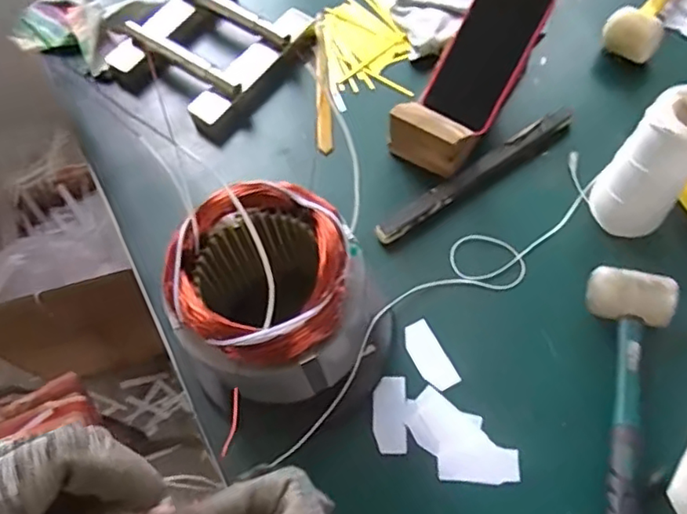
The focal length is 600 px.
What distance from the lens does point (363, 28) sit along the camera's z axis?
29.83 inches

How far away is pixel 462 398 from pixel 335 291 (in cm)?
22.9

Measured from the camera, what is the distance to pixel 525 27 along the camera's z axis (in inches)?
24.90

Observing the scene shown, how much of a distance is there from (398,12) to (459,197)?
28.0cm

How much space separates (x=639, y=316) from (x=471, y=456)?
0.199m

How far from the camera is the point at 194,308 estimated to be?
0.422 metres

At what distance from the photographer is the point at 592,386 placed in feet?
1.893

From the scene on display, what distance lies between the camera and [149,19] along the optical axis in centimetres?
76.5

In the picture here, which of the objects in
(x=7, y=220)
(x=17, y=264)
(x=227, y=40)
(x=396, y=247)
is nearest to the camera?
(x=396, y=247)

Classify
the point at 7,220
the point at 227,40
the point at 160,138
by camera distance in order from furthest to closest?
the point at 7,220 → the point at 227,40 → the point at 160,138

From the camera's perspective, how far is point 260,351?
1.388 ft

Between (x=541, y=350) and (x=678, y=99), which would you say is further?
(x=541, y=350)

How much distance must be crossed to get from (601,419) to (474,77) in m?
0.376

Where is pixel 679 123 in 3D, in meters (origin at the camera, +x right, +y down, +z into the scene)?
(0.277, -0.110, 0.496)

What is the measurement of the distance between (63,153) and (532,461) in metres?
1.115

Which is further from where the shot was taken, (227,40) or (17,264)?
(17,264)

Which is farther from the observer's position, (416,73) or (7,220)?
(7,220)

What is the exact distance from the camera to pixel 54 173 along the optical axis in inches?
47.63

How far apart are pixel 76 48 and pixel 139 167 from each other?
18.1cm

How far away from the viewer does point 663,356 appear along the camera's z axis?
59.7cm

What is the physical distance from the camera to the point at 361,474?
0.531 m

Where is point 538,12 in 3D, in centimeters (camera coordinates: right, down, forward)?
(20.3, -25.5, 62.7)

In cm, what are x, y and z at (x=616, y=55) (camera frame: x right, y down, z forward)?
(32.7, -24.2, 71.9)
